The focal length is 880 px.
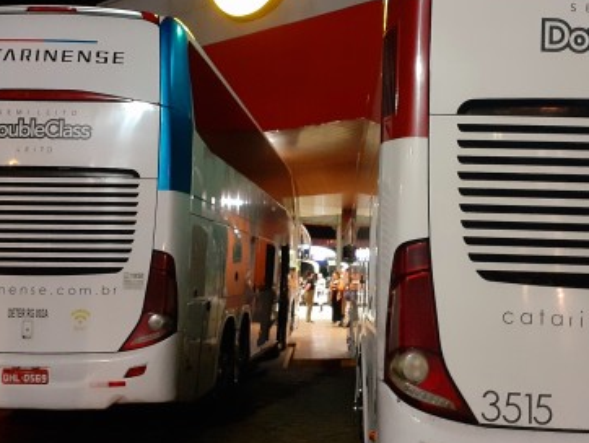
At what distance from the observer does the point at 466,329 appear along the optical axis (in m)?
4.18

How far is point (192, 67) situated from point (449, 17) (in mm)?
4496

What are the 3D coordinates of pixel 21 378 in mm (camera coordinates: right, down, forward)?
(-2195, 1264, 7497)

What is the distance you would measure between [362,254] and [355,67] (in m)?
7.22

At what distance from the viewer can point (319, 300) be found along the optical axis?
4267cm

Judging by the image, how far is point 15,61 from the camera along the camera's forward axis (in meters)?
7.77

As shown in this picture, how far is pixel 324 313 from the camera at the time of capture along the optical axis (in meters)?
39.2

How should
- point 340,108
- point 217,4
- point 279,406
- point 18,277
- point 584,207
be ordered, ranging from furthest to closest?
point 217,4 > point 340,108 > point 279,406 > point 18,277 > point 584,207

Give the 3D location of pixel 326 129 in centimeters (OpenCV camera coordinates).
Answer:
(59, -171, 1628)

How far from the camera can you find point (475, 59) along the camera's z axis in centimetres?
423

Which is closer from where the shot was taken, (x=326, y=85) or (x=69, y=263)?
(x=69, y=263)

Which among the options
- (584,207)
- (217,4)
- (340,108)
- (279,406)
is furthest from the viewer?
(217,4)

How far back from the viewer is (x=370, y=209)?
6.87 m

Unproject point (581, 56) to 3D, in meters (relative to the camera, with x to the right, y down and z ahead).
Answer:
(1.41, -0.81, 4.17)

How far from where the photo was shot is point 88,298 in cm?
761

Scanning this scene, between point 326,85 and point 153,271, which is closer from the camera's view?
point 153,271

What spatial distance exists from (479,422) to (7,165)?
16.6 feet

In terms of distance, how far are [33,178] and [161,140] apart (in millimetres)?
1115

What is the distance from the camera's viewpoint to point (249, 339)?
12.2m

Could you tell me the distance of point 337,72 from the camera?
603 inches

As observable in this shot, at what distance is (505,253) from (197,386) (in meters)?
5.10

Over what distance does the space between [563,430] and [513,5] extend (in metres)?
2.07

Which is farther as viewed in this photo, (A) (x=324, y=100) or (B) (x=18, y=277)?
(A) (x=324, y=100)
